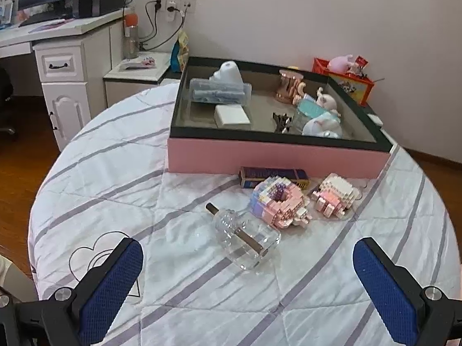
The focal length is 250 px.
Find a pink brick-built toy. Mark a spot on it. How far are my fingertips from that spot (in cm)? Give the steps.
Where the fingertips would meet: at (245, 232), depth ≈ 13.1 cm
Pink brick-built toy: at (277, 201), depth ≈ 26.0 cm
Ahead = object depth − fingertip depth = 26.0 − 13.1 = 12.9 cm
Right of the fingertips ≈ 3.3 cm
Down from the fingertips ≈ 0.1 cm
Distance = √(ahead² + right² + down²) = √(12.9² + 3.3² + 0.1²) = 13.3 cm
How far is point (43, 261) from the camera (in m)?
0.161
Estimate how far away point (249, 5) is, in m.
1.185
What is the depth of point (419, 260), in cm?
22.7
